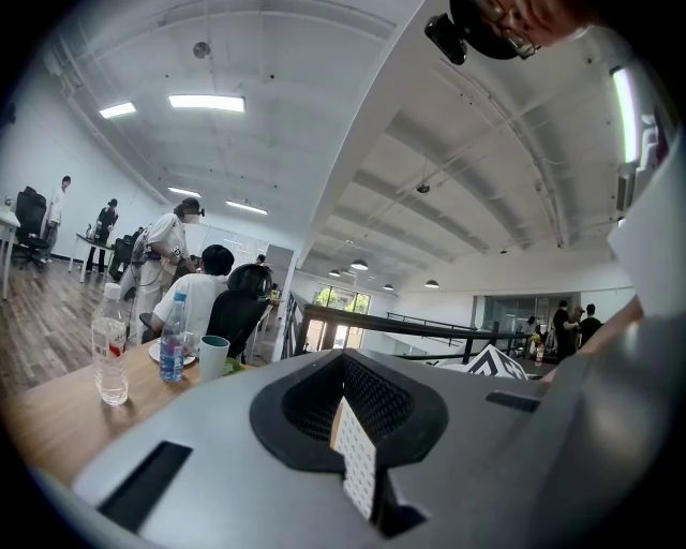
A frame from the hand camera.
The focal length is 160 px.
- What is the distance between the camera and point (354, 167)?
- 1.22 m.
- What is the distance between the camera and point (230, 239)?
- 4.57 m.
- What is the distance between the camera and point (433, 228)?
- 4.33 m.
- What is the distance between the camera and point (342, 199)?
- 4.12 m.
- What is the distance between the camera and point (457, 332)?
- 1.15 m.
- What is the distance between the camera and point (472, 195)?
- 2.45 m.
